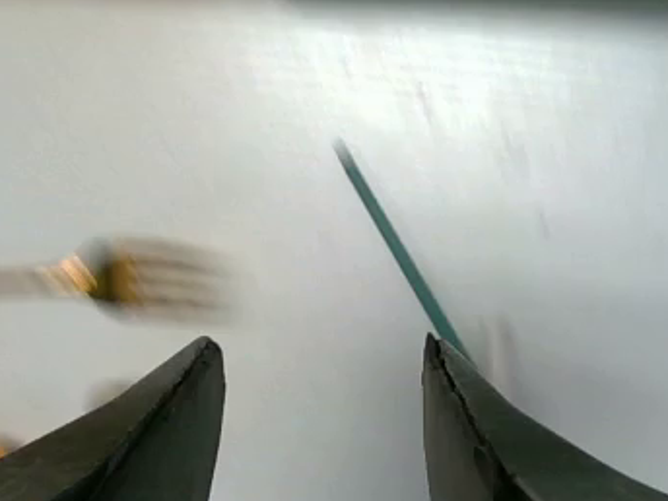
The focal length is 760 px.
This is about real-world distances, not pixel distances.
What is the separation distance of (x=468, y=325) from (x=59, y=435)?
19.8 cm

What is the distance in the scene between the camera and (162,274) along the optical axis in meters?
0.292

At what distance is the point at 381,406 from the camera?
283 mm

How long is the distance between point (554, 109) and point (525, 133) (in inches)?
0.49

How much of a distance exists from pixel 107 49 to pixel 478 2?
0.137m

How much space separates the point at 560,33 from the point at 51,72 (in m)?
0.187

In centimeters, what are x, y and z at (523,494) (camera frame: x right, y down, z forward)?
(1.9, 2.4, 7.3)

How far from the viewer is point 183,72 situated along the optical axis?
0.283m

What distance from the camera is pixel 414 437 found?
0.924 feet

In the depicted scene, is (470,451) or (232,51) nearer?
(470,451)

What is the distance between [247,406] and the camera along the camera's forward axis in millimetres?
292

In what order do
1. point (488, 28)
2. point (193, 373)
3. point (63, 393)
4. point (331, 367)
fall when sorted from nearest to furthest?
1. point (193, 373)
2. point (488, 28)
3. point (331, 367)
4. point (63, 393)

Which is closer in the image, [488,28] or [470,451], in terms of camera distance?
[470,451]

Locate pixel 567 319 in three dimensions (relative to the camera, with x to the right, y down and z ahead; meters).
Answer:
(0.083, 0.025, 0.268)

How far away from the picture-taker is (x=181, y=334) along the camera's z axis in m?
0.294

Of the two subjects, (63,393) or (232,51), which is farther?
(63,393)

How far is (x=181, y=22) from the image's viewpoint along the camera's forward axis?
28.1 cm

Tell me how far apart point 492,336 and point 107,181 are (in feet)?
0.510

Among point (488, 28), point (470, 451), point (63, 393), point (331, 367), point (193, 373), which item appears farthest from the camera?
point (63, 393)

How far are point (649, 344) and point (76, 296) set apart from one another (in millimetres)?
215

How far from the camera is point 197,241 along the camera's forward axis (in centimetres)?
28.8

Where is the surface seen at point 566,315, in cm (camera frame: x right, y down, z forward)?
(8.3, 2.3, 26.8)

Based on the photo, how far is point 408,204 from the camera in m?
0.274
